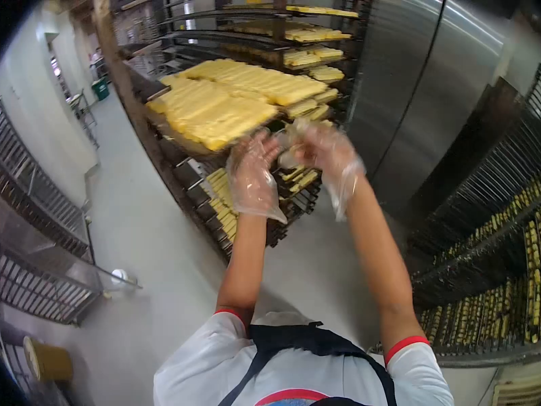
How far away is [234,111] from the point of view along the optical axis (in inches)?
13.15

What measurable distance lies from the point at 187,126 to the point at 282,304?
173.1cm

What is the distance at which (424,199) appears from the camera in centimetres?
129.9

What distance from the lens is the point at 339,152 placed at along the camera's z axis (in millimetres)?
302

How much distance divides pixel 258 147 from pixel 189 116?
0.14 meters

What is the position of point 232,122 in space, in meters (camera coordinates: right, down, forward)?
(-0.062, -0.130, 0.317)

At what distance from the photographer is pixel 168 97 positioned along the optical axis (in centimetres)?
40.6

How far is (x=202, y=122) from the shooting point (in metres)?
0.32

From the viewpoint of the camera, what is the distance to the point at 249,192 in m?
0.33

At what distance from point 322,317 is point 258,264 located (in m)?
1.61

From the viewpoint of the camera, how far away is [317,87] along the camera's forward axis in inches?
15.61

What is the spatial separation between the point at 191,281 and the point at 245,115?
5.514 ft

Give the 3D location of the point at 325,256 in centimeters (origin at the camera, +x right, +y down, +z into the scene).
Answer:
(60.9, 59.5, 220.2)

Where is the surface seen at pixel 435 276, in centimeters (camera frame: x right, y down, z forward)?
(100.4, 44.8, 91.9)

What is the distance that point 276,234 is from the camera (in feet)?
4.40

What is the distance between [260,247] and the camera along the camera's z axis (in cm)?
37.6
